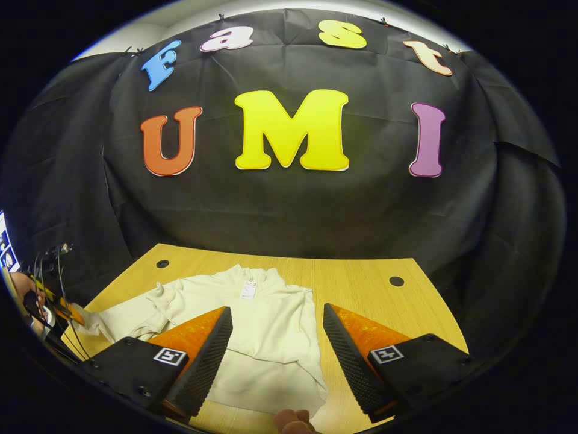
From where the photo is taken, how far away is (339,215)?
0.637 m

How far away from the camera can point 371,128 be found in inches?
20.18

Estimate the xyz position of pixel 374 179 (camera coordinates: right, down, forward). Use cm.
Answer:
(27.8, -13.7, 57.6)

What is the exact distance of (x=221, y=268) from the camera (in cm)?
62.0

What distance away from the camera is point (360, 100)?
48.3 centimetres

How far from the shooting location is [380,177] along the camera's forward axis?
0.570 m

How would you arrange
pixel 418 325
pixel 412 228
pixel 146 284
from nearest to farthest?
pixel 418 325 < pixel 146 284 < pixel 412 228

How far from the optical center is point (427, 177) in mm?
543

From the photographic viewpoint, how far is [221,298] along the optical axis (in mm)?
466

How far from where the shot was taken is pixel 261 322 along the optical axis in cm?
38.5

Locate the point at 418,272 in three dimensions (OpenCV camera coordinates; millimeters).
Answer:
(507, 237, 600)

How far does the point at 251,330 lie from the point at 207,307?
0.484 ft

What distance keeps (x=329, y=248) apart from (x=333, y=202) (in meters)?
0.195

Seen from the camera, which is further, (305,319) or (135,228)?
(135,228)

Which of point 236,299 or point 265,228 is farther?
point 265,228

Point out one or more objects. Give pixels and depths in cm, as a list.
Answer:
- black cloth wall [277,199]: 63.4 cm

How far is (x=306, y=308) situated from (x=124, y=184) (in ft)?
3.056

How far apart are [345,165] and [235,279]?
52.7cm
